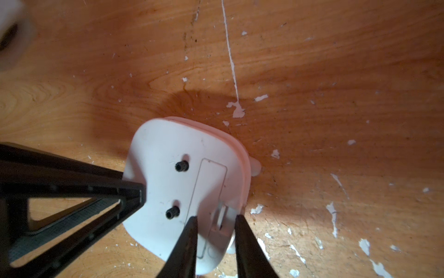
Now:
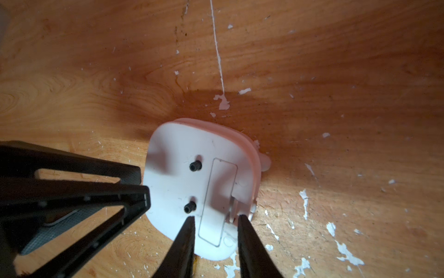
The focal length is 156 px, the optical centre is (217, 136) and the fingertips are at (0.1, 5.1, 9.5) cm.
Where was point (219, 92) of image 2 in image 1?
[233, 99]
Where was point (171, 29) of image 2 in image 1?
[179, 35]
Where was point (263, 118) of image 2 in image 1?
[282, 126]
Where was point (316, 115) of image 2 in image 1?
[340, 121]
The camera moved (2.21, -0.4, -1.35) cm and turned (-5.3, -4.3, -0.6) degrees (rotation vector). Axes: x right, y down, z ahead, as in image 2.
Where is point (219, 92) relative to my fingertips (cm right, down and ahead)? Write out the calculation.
In image 1: (233, 99)
Lens distortion: small
With the camera's turn undone = (233, 99) rotated by (5.3, 4.3, 0.6) degrees = (246, 83)
Parallax in x = 246 - 219 = 27 px
Pixels from centre = 246 - 217 = 29 px
Depth = (focal length * move right - pixels from centre * move ahead) / parallax = (156 * 2.21 - 29 * (-1.35)) / 27 = (344.76 - (-39.15)) / 27 = 383.91 / 27 = 14.2 cm
Right of the camera ~ 0.2 cm
Down from the camera ~ -3.7 cm
Offset = (right, down, depth) - fingertips = (0.2, -3.7, 14.2) - (0.1, 5.1, 9.5) = (0.1, -8.8, 4.7) cm
Is that point where the fingertips would close? no
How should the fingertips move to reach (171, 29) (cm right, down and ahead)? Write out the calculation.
In image 1: (179, 35)
Lens distortion: small
With the camera's turn undone = (179, 35) rotated by (5.3, 4.3, 0.6) degrees = (190, 15)
Parallax in x = 190 - 171 = 19 px
Pixels from centre = 190 - 217 = -27 px
Depth = (focal length * move right - pixels from centre * move ahead) / parallax = (156 * 2.21 - (-27) * (-1.35)) / 19 = (344.76 - 36.45) / 19 = 308.31 / 19 = 16.2 cm
Right of the camera ~ -4.8 cm
Down from the camera ~ -10.3 cm
Offset = (right, down, depth) - fingertips = (-4.8, -10.3, 16.2) - (0.1, 5.1, 9.5) = (-4.9, -15.4, 6.7) cm
Is that point where the fingertips would close? no
